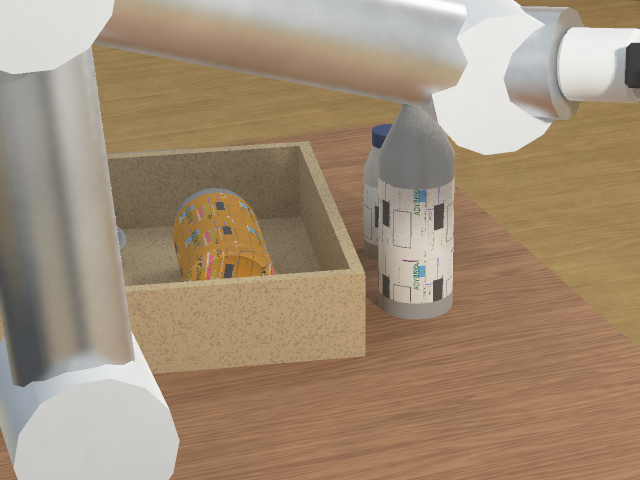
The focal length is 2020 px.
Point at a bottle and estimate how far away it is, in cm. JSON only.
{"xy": [415, 217], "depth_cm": 168.2}
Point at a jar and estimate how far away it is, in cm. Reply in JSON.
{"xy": [219, 238], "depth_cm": 168.4}
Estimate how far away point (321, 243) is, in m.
1.79
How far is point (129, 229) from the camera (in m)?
1.89
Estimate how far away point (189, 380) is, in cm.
162.3
